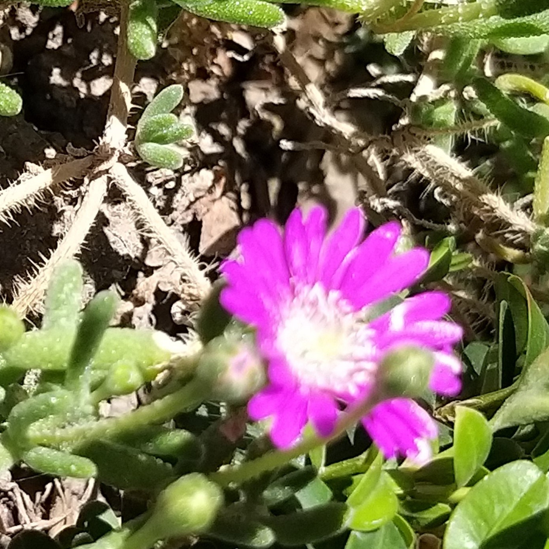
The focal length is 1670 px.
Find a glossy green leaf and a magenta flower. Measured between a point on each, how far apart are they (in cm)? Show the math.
Glossy green leaf: pixel (498, 537), depth: about 16.5 cm
Magenta flower: pixel (336, 326), depth: about 15.8 cm
Gap across the image: about 2.7 cm
Depth gap = 16.5 - 15.8 = 0.7 cm
Straight-line distance = sqrt(gap across the image^2 + depth gap^2) = sqrt(2.7^2 + 0.7^2) = 2.8 cm
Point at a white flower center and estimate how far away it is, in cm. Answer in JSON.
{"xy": [326, 343], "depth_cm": 15.7}
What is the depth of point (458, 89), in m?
0.21
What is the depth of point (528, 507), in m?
0.17
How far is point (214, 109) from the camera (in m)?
0.23
